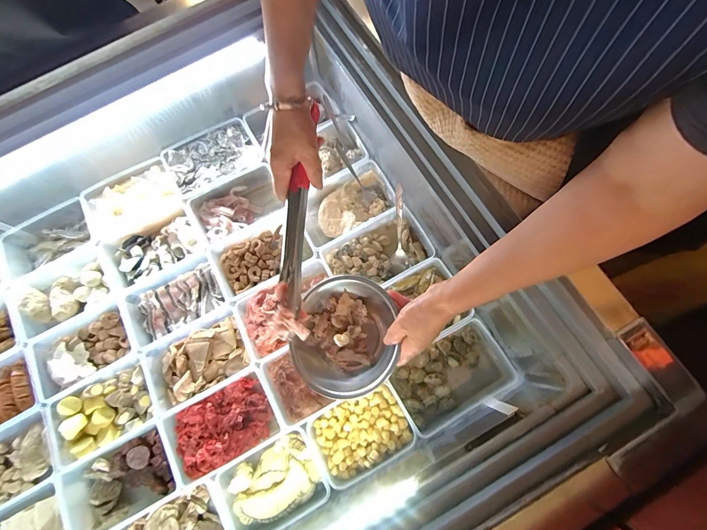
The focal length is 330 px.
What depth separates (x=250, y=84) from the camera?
2.385ft

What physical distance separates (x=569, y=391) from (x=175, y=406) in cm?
60.6

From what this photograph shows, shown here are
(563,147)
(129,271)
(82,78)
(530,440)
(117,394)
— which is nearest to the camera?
(563,147)

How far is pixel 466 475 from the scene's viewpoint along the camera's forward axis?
36.8 cm

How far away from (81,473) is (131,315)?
0.286 m

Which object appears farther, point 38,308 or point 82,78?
point 38,308

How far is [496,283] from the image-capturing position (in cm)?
33.5

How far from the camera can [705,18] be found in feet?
0.418

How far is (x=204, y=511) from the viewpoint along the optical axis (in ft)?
1.830

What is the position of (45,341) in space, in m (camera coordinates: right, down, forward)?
(-0.585, 0.145, 0.626)

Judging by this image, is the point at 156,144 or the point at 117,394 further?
the point at 156,144

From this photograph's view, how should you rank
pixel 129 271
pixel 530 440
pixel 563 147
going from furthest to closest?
1. pixel 129 271
2. pixel 530 440
3. pixel 563 147

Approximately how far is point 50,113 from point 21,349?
0.437 meters

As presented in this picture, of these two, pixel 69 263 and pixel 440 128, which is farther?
pixel 69 263

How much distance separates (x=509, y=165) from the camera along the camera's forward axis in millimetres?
346

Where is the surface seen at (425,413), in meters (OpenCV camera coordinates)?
(0.124, 0.255, 0.562)

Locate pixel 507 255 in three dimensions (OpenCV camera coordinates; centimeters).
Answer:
(15.6, -0.9, 33.1)

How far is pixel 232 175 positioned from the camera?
2.245 ft

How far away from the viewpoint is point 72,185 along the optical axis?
677 millimetres

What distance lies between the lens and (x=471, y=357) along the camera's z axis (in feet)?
1.919

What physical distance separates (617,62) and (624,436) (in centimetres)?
35.4

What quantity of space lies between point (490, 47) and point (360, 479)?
1.849ft

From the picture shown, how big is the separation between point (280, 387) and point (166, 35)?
62.9 centimetres
